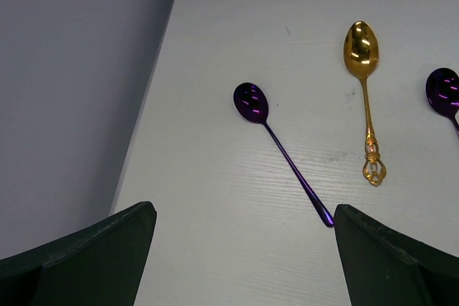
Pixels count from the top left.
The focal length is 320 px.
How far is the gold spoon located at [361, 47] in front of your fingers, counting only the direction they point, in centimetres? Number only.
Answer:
28.2
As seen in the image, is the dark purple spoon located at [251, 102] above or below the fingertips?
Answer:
above
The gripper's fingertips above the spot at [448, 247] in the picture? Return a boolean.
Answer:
true
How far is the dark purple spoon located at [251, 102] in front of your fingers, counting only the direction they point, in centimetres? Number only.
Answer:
24.1
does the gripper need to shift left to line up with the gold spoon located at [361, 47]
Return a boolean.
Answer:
false
